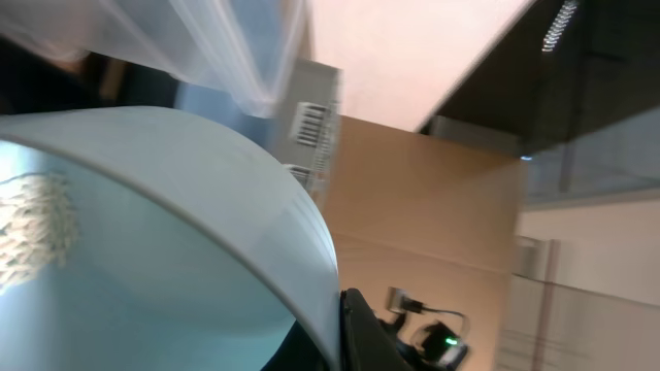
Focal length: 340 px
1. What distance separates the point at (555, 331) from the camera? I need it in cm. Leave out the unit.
185.7
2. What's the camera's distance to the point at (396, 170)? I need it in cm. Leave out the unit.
115.6
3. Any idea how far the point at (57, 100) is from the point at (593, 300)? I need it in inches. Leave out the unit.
95.4
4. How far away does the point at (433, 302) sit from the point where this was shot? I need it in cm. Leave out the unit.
110.7
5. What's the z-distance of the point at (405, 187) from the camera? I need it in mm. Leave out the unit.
1149
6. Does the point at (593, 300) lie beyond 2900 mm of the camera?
No.
